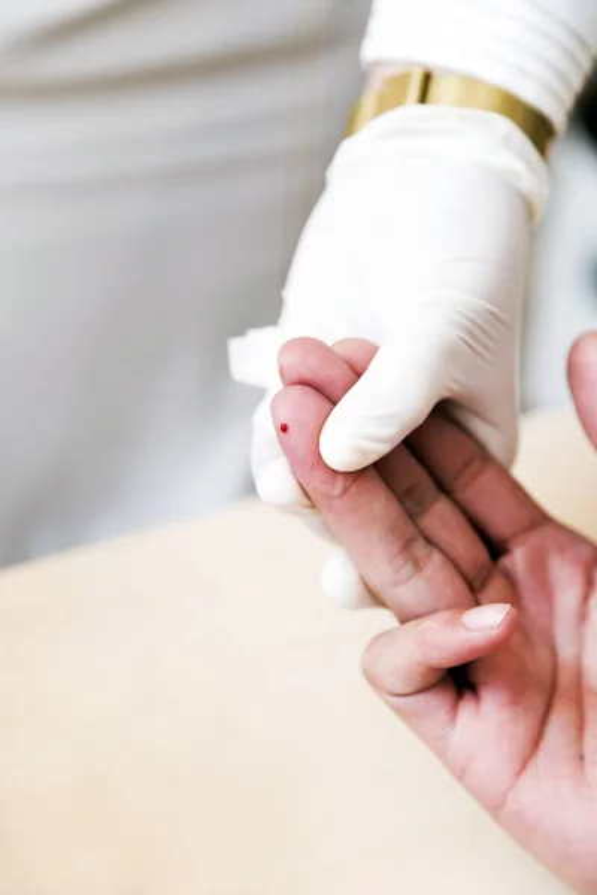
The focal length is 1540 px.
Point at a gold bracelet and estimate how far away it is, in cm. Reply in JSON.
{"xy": [451, 97], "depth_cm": 52.9}
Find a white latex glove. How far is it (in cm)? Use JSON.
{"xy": [406, 291], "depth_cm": 50.6}
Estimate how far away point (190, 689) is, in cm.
54.0
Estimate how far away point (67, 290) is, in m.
0.599
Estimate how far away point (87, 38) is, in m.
0.564
